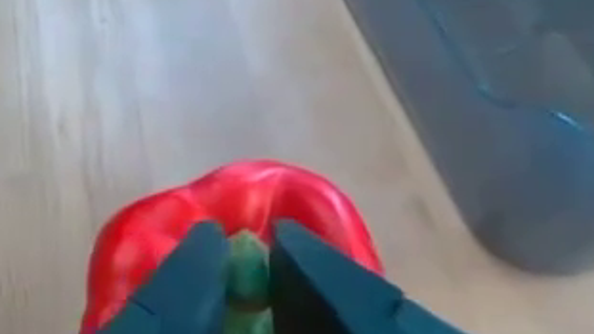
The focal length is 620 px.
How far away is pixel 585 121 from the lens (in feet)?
0.78

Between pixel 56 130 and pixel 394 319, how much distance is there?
192mm

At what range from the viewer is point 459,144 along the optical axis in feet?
0.64

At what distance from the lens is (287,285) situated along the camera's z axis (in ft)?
0.30

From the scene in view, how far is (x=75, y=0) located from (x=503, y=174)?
0.640 ft

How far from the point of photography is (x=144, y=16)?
262mm

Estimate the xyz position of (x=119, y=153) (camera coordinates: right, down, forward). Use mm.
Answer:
(-67, -5, 226)

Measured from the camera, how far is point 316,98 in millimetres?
241

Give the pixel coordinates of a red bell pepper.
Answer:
[235,254]

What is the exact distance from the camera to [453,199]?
8.54 inches

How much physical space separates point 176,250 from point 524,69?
198 mm

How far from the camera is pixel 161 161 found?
22.5 centimetres

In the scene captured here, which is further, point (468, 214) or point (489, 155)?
point (468, 214)

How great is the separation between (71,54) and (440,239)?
162mm

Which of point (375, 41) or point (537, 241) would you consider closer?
point (537, 241)

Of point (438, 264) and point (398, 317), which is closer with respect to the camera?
point (398, 317)

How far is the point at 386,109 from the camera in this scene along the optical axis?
23.9cm

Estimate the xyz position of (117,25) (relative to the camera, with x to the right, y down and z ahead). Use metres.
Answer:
(-0.078, -0.061, 0.259)
